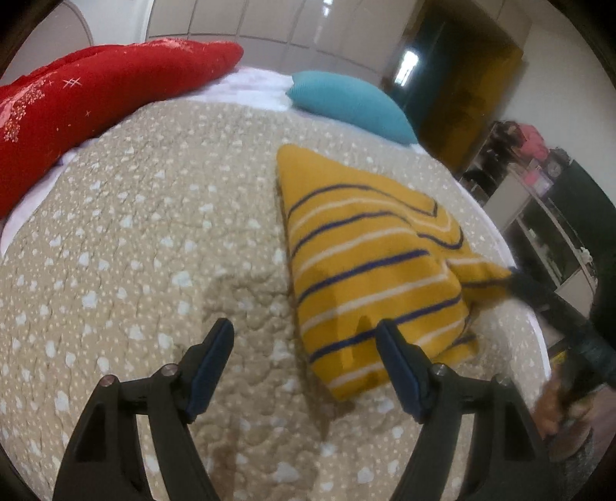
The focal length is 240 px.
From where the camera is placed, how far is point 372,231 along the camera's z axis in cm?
17.5

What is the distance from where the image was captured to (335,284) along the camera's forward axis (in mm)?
159

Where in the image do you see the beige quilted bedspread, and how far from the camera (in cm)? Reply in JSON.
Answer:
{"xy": [154, 247], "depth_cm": 19.7}

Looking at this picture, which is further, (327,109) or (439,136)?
(439,136)

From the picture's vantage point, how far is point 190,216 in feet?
0.765

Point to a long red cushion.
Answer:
(96,104)

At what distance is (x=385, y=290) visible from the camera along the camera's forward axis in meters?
0.156

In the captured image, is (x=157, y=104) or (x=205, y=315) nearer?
(x=205, y=315)

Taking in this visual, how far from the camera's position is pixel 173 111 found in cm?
35.9

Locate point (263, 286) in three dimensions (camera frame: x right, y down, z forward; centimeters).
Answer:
(-3.7, 2.5, 20.8)

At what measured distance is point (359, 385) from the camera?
0.409ft

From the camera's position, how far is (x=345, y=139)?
47.7 centimetres

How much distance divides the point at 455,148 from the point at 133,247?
3.097m

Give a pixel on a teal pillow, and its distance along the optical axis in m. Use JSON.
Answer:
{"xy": [350, 104], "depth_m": 0.577}

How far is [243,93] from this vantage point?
59.8cm

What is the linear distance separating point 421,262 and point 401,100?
10.935 ft

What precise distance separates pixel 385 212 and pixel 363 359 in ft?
0.394

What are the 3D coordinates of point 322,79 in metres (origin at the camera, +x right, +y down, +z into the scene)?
(0.050, -0.534, 0.564)

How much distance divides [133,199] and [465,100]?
133.48 inches

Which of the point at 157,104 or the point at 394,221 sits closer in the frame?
the point at 394,221
